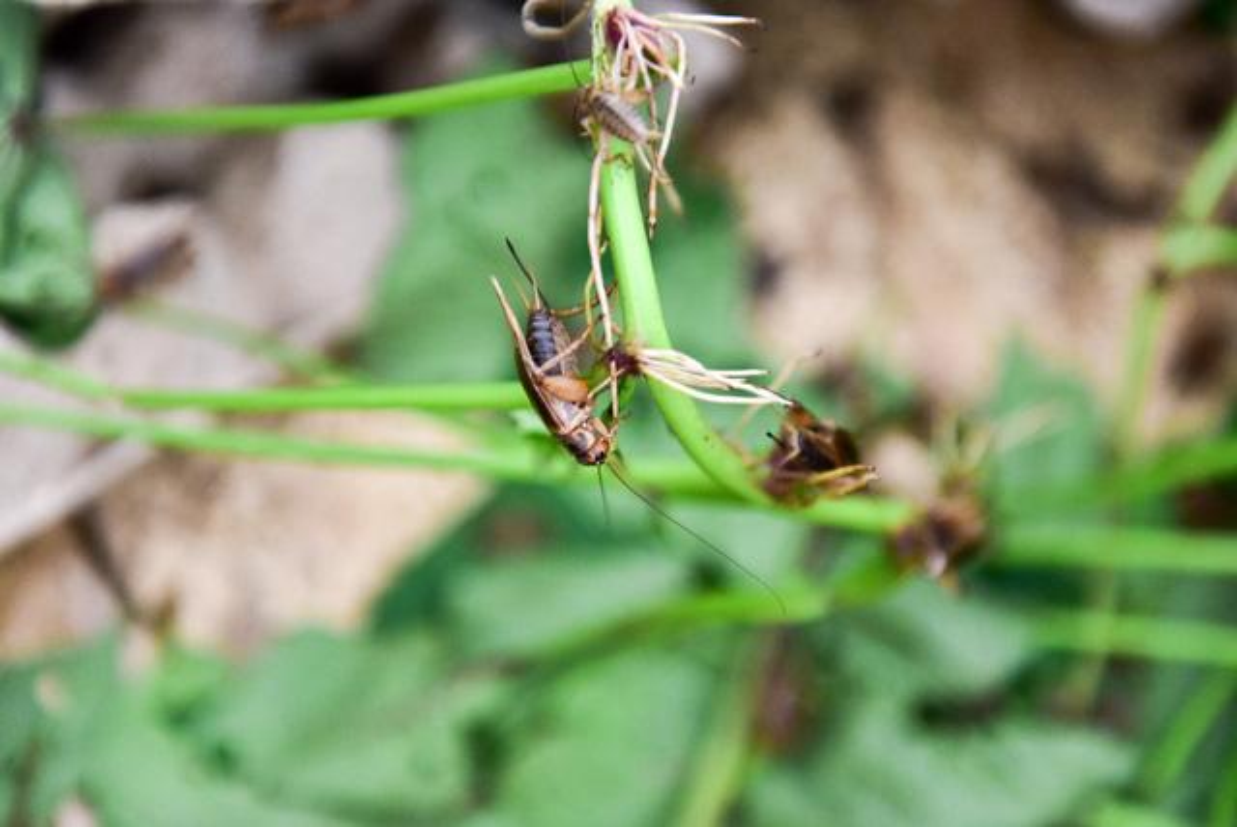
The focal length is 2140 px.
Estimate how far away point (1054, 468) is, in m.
0.225
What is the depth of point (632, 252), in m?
0.140
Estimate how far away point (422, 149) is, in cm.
22.2
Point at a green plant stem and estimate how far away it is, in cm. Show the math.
Location: (335, 107)
Edge pixels: (60, 130), (586, 76)
Span in pixels = √((586 − 60)² + (130 − 76)²) = 529 px
Actual span ≈ 3.9 cm
Depth = focal length × actual span / span in pixels = 2140 × 3.9 / 529 = 15.8 cm
